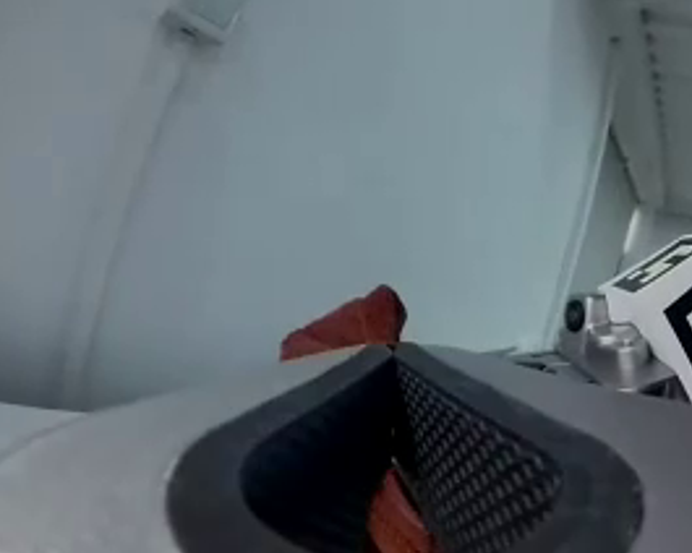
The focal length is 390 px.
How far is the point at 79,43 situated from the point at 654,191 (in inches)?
194.52

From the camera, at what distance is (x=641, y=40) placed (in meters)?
1.610

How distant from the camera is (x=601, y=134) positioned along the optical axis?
165.1 centimetres

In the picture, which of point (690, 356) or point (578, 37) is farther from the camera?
point (578, 37)

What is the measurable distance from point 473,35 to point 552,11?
55.2cm

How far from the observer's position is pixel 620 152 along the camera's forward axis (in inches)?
113.14

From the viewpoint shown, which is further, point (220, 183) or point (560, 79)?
point (560, 79)

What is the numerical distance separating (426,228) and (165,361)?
1.949ft

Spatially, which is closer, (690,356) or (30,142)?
(690,356)

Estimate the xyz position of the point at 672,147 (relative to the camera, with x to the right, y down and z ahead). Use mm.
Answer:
(2933, -979, 2716)

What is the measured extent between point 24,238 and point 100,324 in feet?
0.480

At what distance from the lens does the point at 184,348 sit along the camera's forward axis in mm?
590

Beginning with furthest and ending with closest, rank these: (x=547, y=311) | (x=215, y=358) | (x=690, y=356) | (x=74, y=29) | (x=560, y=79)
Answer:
(x=547, y=311)
(x=560, y=79)
(x=215, y=358)
(x=74, y=29)
(x=690, y=356)

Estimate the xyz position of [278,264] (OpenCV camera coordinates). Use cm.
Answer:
(-11.0, -1.7, 64.9)

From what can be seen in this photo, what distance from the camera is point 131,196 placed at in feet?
1.515

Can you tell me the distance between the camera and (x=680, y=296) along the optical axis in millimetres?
140

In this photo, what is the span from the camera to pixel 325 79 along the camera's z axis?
57.3cm

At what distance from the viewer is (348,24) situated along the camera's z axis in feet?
1.831

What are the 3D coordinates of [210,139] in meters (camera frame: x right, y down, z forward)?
(-0.187, -0.176, 0.499)

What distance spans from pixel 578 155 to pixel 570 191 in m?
0.174

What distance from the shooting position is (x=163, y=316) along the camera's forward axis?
550 mm

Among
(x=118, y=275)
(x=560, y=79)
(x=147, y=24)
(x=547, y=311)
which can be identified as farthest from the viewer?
(x=547, y=311)

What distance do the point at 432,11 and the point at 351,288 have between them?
59.5cm
